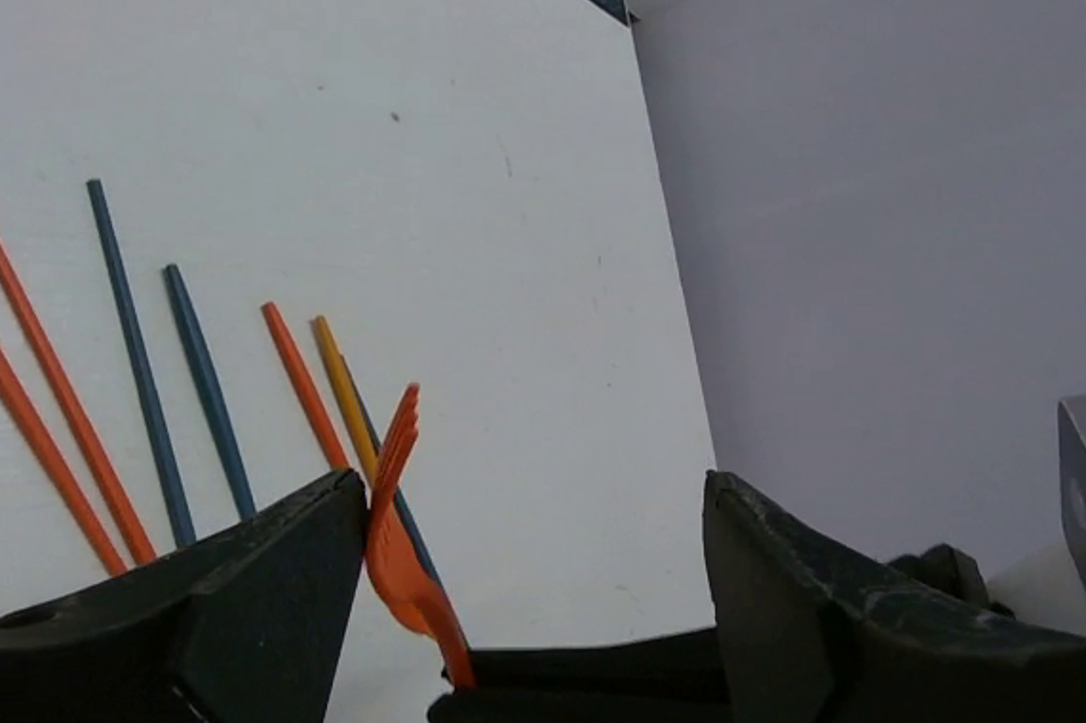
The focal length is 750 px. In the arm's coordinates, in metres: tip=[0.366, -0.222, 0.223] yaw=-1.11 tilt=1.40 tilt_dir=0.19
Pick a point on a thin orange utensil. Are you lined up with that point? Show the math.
Thin orange utensil: at (113, 491)
Going straight down, the gripper lands at: (37, 565)
Offset right in the picture ≈ 0.017 m
Offset up in the picture ≈ 0.030 m
Picture right, in the arm's axes = (cos(yaw), sin(yaw)) = (cos(-1.11), sin(-1.11)) = (0.445, -0.896)
Picture up, in the arm's axes = (-sin(yaw), cos(yaw)) = (0.896, 0.445)
Move = offset right * picture right + offset up * picture up = 0.017 * (0.445, -0.896) + 0.030 * (0.896, 0.445) = (0.034, -0.002) m
Target = tip + move = (0.366, -0.222) + (0.034, -0.002) = (0.400, -0.224) m
Length of the move = sqrt(0.034^2 + (-0.002)^2) = 0.034 m
Lined up (within 0.02 m)? 0.034 >= 0.02, so no
